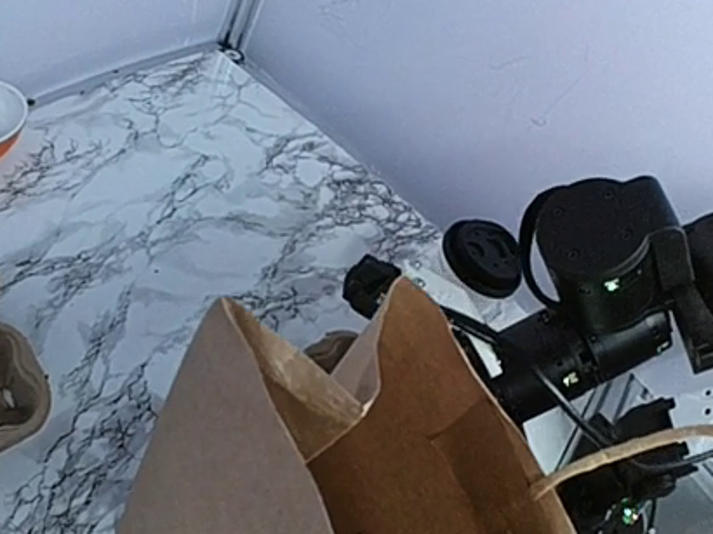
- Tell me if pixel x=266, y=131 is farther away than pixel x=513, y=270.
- yes
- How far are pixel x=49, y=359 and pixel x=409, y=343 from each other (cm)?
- The real-world distance between pixel x=49, y=359 and pixel x=409, y=343 is approximately 35.8cm.
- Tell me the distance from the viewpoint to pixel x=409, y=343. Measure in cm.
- The camera is separated from pixel x=409, y=343 by 21.2cm.
